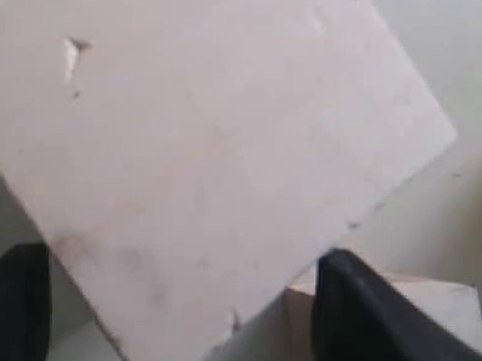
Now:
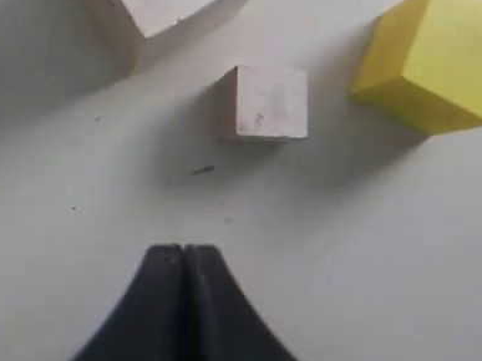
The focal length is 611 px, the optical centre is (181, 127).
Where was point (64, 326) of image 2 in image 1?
out of view
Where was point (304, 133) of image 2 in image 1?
out of view
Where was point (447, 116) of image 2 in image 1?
out of view
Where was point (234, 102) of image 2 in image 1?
out of view
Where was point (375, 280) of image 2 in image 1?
out of view
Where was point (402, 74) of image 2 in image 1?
out of view
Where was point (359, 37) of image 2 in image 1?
out of view
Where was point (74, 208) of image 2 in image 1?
out of view
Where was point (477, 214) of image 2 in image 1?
out of view
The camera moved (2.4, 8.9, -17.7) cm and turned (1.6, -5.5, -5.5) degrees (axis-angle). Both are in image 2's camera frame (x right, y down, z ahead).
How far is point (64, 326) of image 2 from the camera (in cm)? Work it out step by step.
Match in image 1: out of view, so can't triangulate
Estimated depth ≈ 33.3 cm
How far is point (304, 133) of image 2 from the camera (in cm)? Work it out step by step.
Match in image 1: out of view, so can't triangulate
Estimated depth ≈ 33.3 cm
